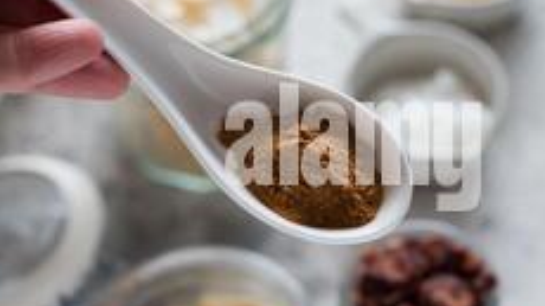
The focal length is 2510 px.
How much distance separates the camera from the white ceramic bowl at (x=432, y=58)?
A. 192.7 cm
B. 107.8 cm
B
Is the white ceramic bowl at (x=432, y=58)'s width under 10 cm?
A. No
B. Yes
B
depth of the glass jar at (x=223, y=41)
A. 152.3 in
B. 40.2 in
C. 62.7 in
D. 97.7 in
B
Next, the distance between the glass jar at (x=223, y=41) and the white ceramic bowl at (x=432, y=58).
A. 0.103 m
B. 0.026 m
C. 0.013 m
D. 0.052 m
A
